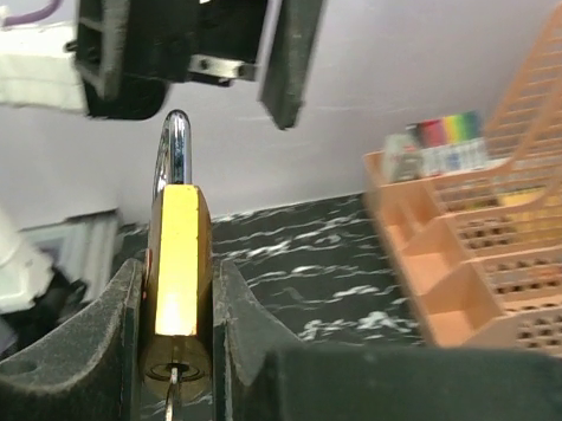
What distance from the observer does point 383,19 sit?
744 mm

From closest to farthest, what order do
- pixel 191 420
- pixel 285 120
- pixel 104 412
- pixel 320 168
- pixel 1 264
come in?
pixel 104 412, pixel 285 120, pixel 1 264, pixel 191 420, pixel 320 168

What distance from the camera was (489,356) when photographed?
37 mm

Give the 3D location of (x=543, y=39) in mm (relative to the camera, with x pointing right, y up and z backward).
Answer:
(336, 222, -713)

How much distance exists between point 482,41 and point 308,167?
316 mm

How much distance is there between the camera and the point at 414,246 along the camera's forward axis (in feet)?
2.313

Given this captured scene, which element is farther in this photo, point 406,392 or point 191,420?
point 191,420

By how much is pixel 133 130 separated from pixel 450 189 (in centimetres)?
47.9

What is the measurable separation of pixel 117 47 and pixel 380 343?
53.2 centimetres

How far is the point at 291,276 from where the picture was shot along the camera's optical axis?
0.739m

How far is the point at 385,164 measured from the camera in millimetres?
760

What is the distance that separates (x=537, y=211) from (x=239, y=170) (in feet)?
1.425

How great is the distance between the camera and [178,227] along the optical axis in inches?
5.00

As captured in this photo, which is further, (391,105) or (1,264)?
(391,105)

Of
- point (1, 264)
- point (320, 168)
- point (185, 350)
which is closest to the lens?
point (185, 350)

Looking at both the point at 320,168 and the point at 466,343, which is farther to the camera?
the point at 320,168

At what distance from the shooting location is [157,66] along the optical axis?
0.262 meters

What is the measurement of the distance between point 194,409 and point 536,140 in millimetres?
561

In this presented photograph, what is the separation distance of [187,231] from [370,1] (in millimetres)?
681

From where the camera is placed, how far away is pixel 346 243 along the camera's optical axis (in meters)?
0.781

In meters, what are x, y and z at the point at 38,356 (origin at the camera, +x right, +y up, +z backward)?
(-0.039, -0.023, -0.078)

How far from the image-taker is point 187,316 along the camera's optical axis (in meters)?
0.111

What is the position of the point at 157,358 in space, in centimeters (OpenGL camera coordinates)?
(-2.7, -3.3, -11.1)
